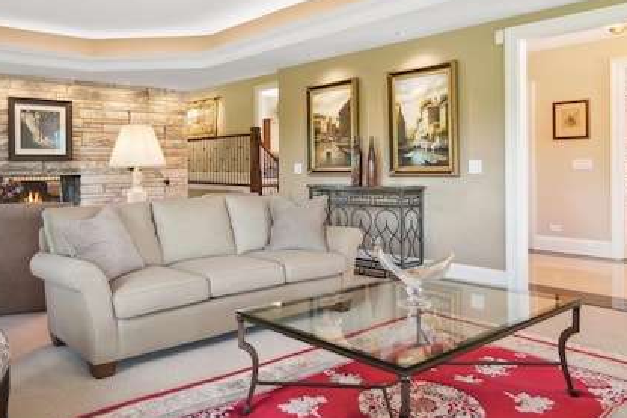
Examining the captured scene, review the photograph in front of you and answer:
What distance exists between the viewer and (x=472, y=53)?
17.2 feet

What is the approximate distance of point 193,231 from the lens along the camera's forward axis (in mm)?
3857

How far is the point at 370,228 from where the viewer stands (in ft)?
20.4

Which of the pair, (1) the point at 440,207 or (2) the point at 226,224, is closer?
(2) the point at 226,224

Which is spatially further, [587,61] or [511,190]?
[587,61]

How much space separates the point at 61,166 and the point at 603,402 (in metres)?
6.68

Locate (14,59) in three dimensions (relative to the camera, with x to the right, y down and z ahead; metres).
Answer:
(-3.53, -1.76, 6.01)

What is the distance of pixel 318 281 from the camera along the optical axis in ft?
12.9

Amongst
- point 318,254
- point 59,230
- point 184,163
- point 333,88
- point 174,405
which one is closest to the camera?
point 174,405

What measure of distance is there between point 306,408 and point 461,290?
47.5 inches

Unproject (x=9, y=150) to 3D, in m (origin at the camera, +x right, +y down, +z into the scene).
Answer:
(-3.91, -0.75, 6.59)

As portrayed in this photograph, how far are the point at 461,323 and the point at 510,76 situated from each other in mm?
3139

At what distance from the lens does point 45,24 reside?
5.96 metres

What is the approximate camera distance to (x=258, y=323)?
245cm

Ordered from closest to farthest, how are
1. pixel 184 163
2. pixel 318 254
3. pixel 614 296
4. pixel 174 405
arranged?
1. pixel 174 405
2. pixel 318 254
3. pixel 614 296
4. pixel 184 163

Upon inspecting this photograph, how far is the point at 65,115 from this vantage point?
279 inches

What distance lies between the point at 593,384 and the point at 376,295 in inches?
43.6

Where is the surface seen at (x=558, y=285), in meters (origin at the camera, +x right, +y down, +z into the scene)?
(2.19, 0.69, 5.28)

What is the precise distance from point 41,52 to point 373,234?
448 centimetres

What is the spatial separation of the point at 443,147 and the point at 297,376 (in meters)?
3.33

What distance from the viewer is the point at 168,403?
2532mm

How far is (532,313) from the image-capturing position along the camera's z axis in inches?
105
